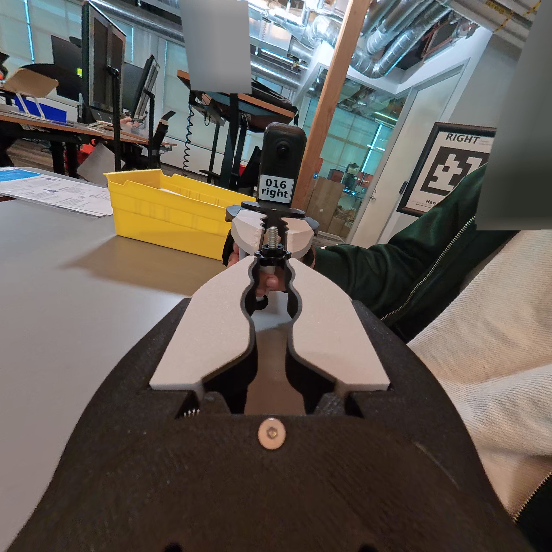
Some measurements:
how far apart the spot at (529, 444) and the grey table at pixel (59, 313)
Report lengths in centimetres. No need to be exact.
They're about 43 centimetres apart.
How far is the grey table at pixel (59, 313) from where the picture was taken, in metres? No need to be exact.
0.23 metres.
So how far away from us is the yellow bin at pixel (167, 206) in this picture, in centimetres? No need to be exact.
The camera is 38 centimetres from the yellow bin at pixel (167, 206).
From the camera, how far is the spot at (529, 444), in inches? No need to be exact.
Roughly 7 inches from the viewpoint.
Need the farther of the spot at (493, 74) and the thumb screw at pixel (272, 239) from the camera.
The spot at (493, 74) sits farther back.
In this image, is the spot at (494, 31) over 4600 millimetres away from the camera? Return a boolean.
false
